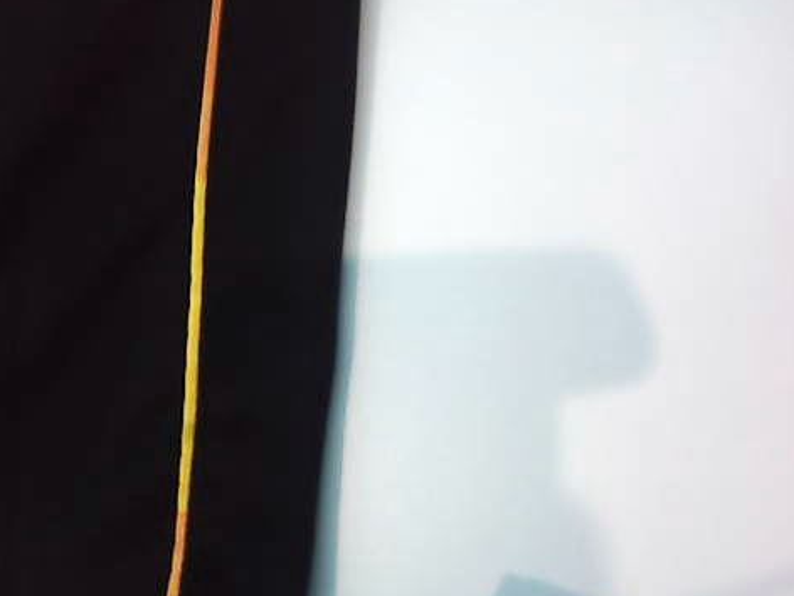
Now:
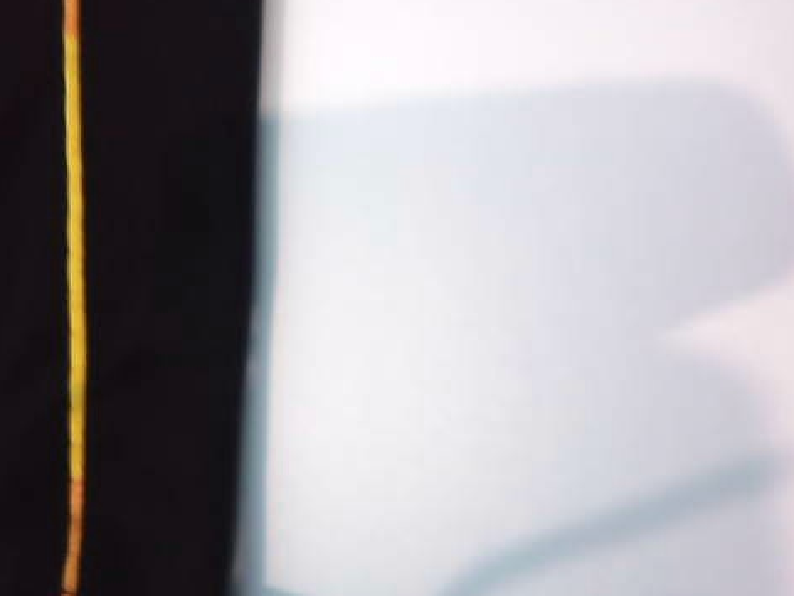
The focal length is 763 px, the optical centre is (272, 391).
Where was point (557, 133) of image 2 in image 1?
[556, 285]
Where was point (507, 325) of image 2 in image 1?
[523, 410]
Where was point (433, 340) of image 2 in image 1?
[470, 420]
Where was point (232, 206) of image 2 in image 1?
[321, 320]
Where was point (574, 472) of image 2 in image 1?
[571, 513]
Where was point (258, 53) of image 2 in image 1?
[344, 216]
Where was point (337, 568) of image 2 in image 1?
[394, 587]
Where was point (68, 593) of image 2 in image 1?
out of view
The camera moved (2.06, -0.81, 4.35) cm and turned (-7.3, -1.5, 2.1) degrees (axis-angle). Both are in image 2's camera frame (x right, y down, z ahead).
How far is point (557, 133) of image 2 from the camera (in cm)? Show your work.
Same point in image 1: (556, 285)
Lens distortion: small
With the camera's turn undone = (556, 285) rotated by (7.3, 1.5, -2.1) degrees = (581, 171)
Shift in y = 171 - 133 = 38 px
Pixels from centre = 171 - 391 = -220 px
Depth = (focal length * move down - pixels from centre * move ahead) / shift = (763 * (-0.81) - (-220) * 4.35) / 38 = (-618.03 - (-957)) / 38 = 338.97 / 38 = 8.9 cm
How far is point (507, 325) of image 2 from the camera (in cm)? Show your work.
Same point in image 1: (523, 410)
Lens distortion: small
With the camera's turn undone = (523, 410) rotated by (7.3, 1.5, -2.1) degrees = (546, 303)
Shift in x = 546 - 507 = 39 px
Pixels from centre = 546 - 272 = 274 px
Depth = (focal length * move right - pixels from centre * move ahead) / shift = (763 * 2.06 - 274 * 4.35) / 39 = (1571.78 - 1191.9) / 39 = 379.88 / 39 = 9.7 cm
